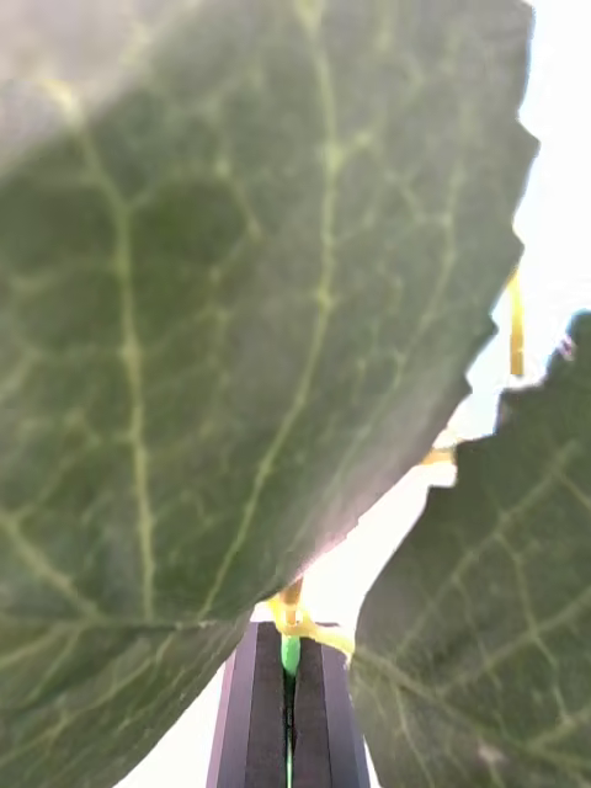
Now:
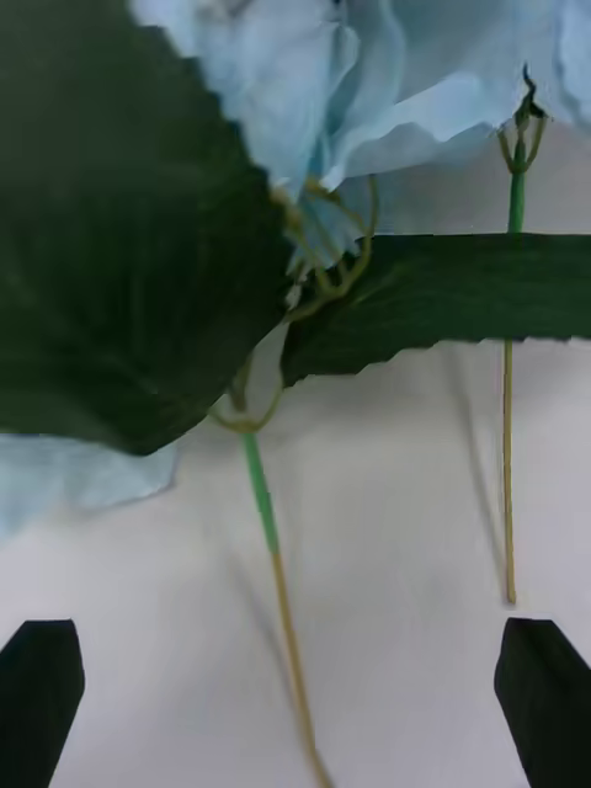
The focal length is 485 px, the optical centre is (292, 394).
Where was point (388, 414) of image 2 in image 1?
out of view
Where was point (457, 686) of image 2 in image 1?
out of view
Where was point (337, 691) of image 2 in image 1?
out of view
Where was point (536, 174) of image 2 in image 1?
out of view
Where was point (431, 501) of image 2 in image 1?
out of view
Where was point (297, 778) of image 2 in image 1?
out of view
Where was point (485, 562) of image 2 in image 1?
out of view
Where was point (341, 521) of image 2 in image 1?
out of view
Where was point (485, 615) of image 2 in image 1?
out of view
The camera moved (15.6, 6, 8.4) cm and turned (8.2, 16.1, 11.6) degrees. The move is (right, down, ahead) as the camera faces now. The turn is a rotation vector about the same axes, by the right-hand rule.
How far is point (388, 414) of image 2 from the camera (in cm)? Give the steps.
Same point in image 1: out of view, so can't triangulate
Estimated depth ≈ 18.8 cm
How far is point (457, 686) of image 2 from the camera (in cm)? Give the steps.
Same point in image 1: out of view, so can't triangulate
Estimated depth ≈ 21.5 cm
